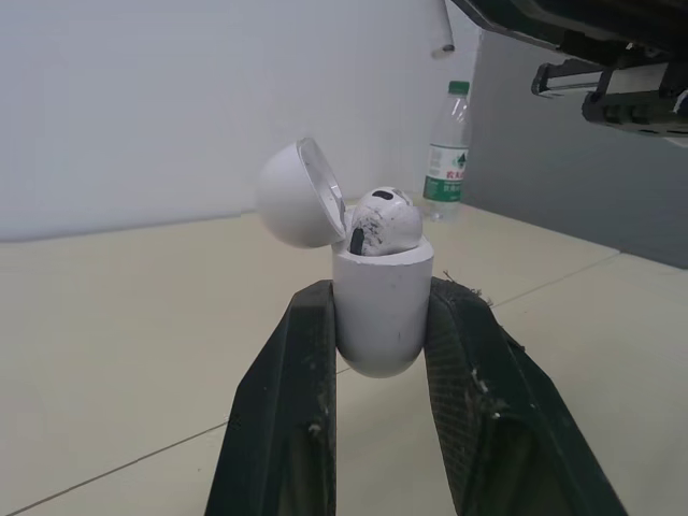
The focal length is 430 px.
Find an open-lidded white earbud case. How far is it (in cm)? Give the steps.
Pixel: (383, 255)
Edge pixels: (297, 142), (419, 350)
Span in pixels = √((419 - 297)² + (350 - 142)²) = 241 px
Real span ≈ 4.8 cm
Distance from the camera = focal length × real span / span in pixels = 430 × 4.8 / 241 = 8.6 cm
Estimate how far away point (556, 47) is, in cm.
11.4
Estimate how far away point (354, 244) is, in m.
0.080
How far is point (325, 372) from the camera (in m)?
0.065
